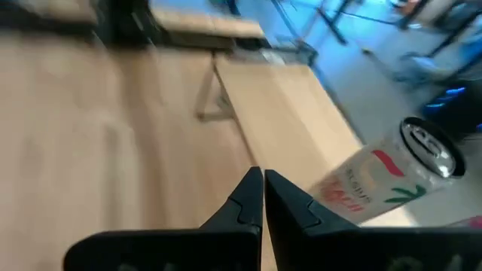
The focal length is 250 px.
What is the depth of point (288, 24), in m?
2.71
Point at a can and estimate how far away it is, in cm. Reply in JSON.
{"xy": [410, 165], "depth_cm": 17.6}
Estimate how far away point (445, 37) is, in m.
3.56
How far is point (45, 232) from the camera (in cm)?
31.6
